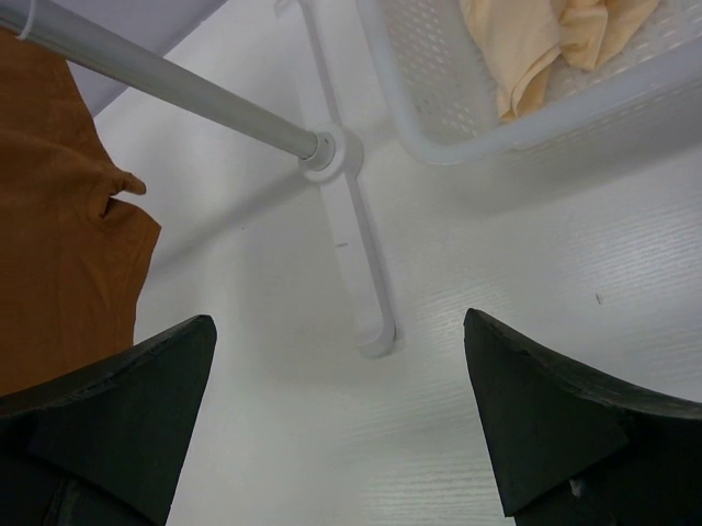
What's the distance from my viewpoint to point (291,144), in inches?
13.9 in

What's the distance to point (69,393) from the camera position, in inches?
3.2 in

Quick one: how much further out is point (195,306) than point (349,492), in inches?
4.8 in

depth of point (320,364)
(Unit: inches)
15.8 in

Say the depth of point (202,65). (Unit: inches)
21.0 in

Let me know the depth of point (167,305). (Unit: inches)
20.7 in

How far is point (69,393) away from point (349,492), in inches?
13.6 in

